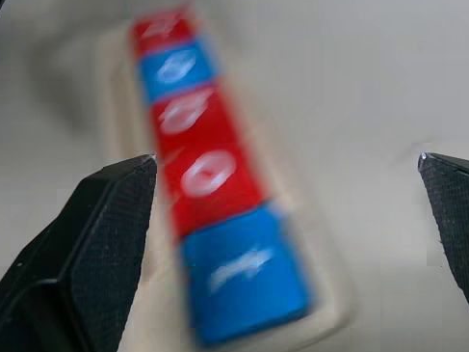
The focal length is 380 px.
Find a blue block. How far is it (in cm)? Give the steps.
Position in the image: (247, 284)
Endpoints: (189, 296), (295, 257)
Size in the image = sqrt((295 - 189)^2 + (296 - 257)^2) = 113 px
Actual size ≈ 3.2 cm
Distance from the camera = focal length * actual size / size in the image = 380 * 3.2 / 113 = 10.8 cm
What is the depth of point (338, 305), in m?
0.106
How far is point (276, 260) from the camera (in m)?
0.110
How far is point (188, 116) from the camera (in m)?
0.148
